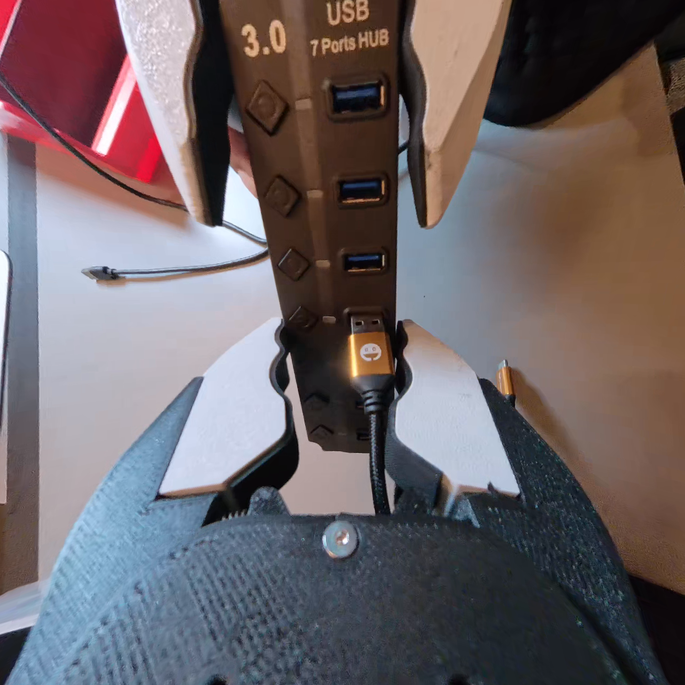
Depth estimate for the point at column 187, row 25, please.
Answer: About 6.9 centimetres from the camera.
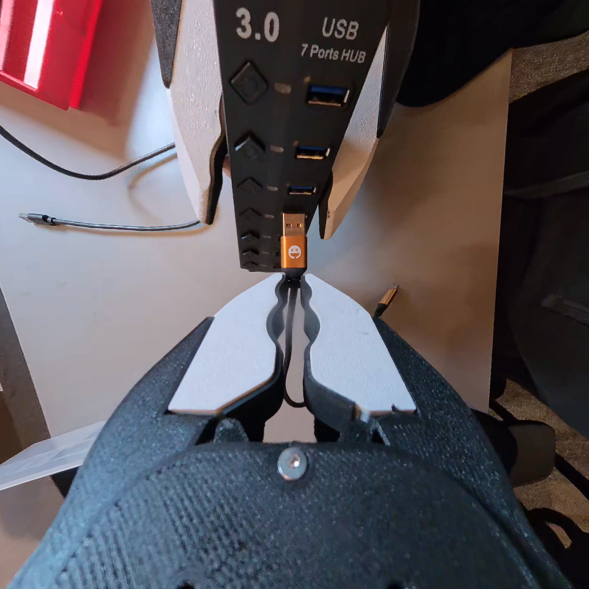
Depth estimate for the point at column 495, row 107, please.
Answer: About 21.9 centimetres from the camera.
